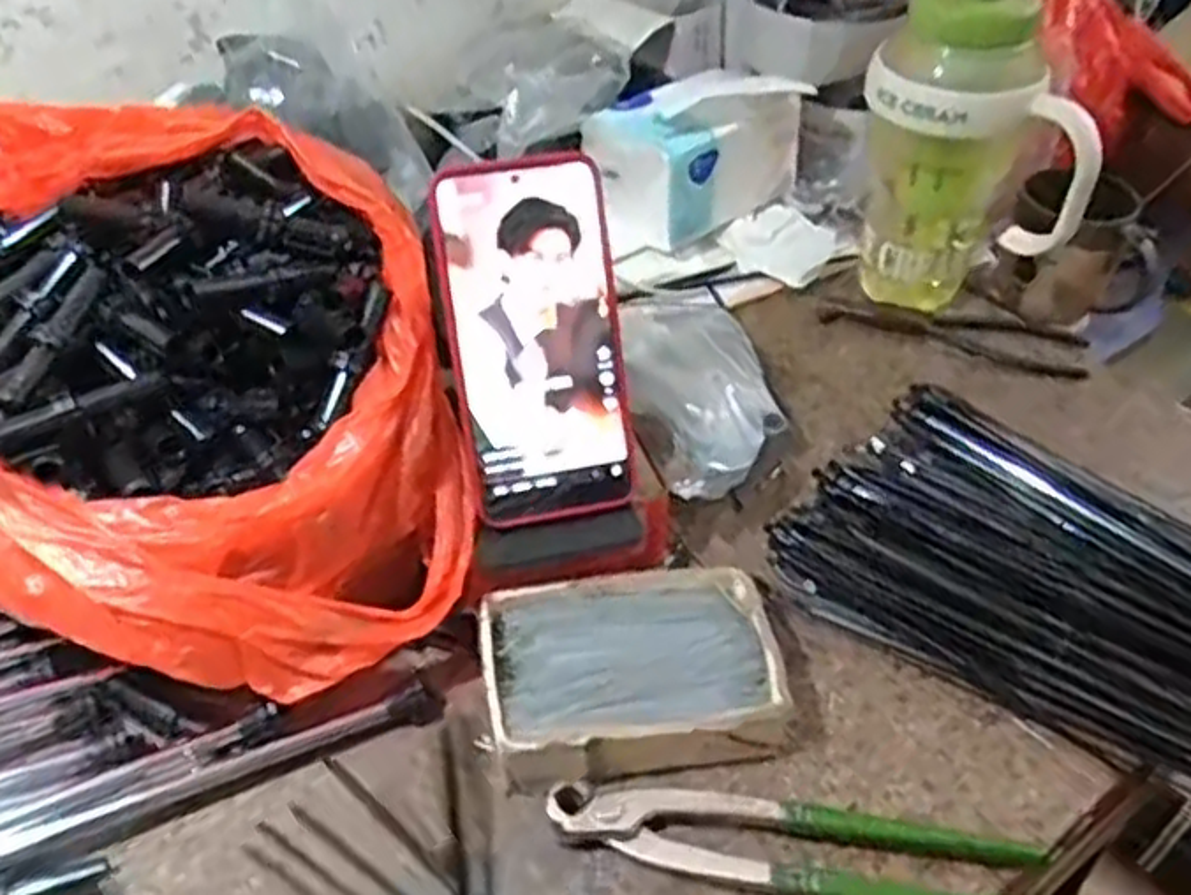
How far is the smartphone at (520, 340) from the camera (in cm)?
47.0
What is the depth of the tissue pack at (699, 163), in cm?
76.1
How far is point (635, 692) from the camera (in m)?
0.451
